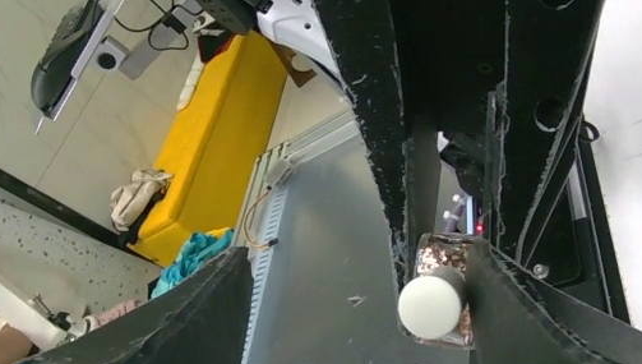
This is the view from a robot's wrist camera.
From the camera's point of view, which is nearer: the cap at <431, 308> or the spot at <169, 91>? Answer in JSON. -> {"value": "cap at <431, 308>"}
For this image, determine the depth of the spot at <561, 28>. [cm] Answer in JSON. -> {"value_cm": 12.5}
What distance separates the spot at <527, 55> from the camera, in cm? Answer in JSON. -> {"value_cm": 13.3}
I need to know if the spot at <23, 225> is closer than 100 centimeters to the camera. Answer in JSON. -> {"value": false}
